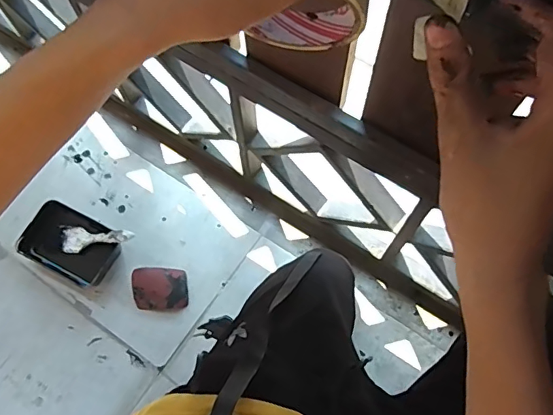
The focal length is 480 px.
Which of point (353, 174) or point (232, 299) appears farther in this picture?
point (232, 299)

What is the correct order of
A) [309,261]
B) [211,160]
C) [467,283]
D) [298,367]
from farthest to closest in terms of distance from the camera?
[211,160] → [309,261] → [298,367] → [467,283]

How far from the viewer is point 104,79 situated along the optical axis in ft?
0.827

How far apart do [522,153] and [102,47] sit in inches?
8.05

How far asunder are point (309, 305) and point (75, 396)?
1.558ft

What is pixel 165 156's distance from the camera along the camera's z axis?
40.09 inches

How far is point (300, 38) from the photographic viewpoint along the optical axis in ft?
1.081

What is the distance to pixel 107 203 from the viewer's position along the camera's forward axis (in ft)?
3.231

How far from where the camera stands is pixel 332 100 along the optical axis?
57.1cm

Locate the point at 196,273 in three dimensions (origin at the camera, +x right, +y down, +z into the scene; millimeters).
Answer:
(-154, 126, 927)

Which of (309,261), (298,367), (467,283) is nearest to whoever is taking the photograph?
(467,283)

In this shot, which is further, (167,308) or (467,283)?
(167,308)

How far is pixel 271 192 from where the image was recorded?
933mm

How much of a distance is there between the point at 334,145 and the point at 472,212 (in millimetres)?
402

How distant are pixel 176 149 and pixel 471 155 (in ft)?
2.839

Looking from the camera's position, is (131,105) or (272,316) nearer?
(272,316)

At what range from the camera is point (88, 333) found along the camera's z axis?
2.912 ft

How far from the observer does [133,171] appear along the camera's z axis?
1.002m

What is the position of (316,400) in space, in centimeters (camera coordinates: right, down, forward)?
(4.6, 22.1, 54.8)

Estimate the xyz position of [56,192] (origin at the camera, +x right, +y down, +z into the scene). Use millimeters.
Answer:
(-447, -30, 992)

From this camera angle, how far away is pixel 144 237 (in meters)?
0.957

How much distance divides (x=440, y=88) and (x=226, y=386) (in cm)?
41.7

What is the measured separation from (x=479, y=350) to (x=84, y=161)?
36.87 inches
